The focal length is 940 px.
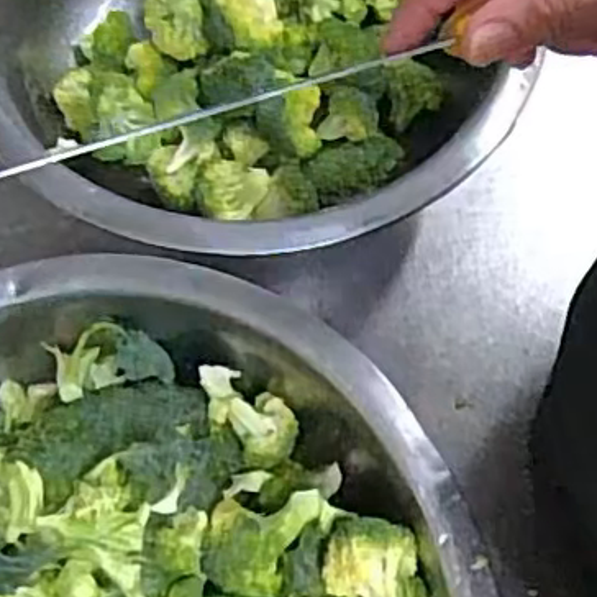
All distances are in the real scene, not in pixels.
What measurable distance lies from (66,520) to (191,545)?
5.7 centimetres

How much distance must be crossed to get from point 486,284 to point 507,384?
64 millimetres

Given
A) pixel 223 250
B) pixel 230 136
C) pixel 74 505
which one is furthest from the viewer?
pixel 230 136

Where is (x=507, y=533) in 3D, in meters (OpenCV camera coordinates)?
(0.116, 0.131, 0.547)

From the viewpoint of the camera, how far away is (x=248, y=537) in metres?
0.426

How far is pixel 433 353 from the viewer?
23.10 inches

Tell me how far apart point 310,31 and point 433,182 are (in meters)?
0.170

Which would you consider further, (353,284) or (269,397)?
(353,284)

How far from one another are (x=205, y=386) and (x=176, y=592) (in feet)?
0.334

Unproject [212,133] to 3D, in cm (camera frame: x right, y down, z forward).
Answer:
(-5.4, -10.3, 58.0)

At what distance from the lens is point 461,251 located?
607 millimetres

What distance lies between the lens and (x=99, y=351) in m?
0.503

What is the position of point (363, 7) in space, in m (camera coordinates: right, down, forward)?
(0.043, -0.194, 0.614)

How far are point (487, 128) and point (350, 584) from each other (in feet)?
0.776

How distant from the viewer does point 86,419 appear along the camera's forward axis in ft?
1.524

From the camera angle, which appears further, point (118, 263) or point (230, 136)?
point (230, 136)

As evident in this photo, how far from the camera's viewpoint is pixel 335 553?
16.85 inches

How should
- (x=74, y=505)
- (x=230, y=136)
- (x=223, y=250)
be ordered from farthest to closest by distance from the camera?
(x=230, y=136) → (x=223, y=250) → (x=74, y=505)

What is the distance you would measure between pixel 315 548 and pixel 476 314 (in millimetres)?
206

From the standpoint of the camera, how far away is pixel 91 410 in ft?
1.540

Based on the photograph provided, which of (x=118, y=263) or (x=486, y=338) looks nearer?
(x=118, y=263)

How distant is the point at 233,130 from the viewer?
1.892 feet

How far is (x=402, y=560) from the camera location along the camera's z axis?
0.438 m
